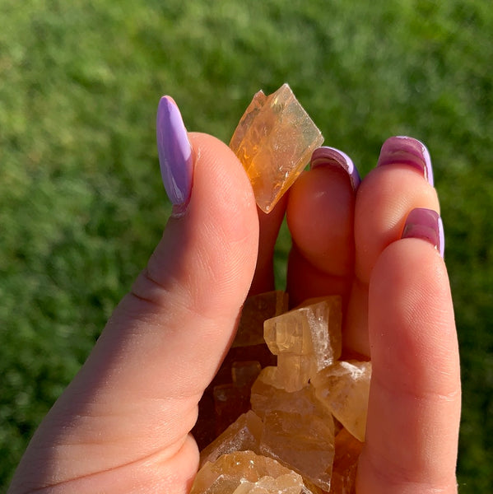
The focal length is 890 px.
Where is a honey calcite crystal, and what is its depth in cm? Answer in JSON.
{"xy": [274, 143], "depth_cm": 18.0}
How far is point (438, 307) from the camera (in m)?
0.17
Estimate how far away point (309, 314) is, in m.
0.18
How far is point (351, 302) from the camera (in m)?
0.19
